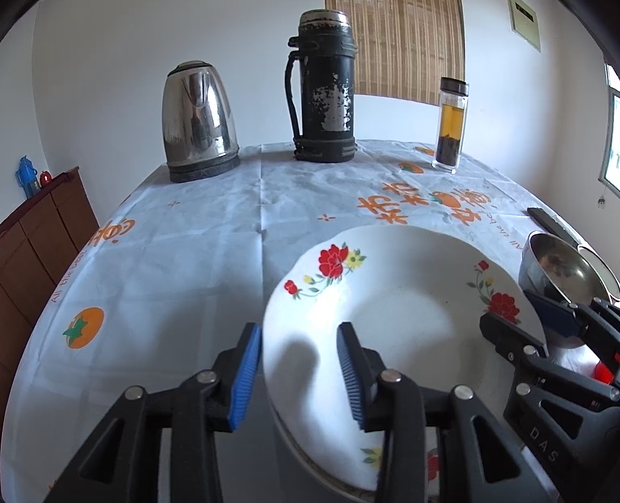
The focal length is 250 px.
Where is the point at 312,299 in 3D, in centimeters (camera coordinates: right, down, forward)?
(0.1, 2.9, 14.7)

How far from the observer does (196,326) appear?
6.65 inches

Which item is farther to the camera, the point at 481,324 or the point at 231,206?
the point at 231,206

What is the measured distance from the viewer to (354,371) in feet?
0.27

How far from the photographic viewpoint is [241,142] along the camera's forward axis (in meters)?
1.58

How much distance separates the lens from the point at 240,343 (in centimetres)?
9.7

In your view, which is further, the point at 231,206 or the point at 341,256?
the point at 231,206

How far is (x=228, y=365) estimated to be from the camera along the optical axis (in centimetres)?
8.2

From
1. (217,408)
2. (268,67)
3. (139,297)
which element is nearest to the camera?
(217,408)

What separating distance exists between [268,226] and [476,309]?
22.6 centimetres

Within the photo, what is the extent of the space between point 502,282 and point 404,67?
6.431 feet

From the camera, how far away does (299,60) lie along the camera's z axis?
37.9 cm

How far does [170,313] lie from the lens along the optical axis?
0.585ft

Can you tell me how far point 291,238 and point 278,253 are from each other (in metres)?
0.03

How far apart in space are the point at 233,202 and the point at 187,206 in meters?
0.07

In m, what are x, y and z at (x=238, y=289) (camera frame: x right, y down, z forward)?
(-0.060, 0.032, 0.202)

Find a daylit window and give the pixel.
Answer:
(616, 143)

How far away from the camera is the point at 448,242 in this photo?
171mm
